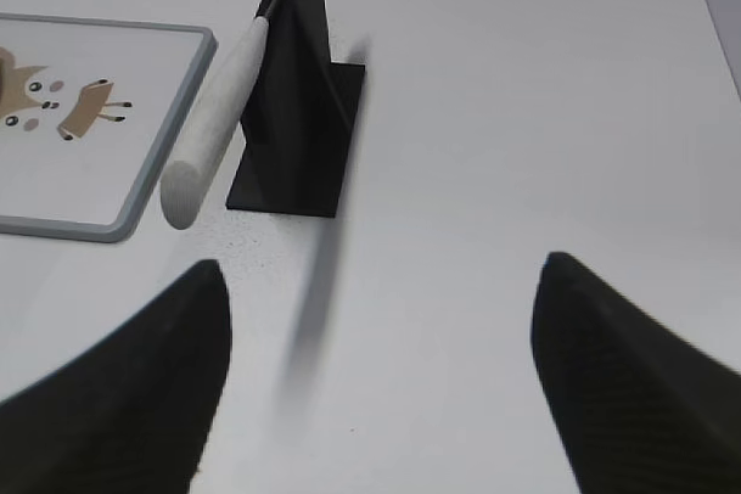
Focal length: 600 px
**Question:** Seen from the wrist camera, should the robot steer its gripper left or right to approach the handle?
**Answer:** Left

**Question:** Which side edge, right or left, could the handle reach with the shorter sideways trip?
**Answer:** Left

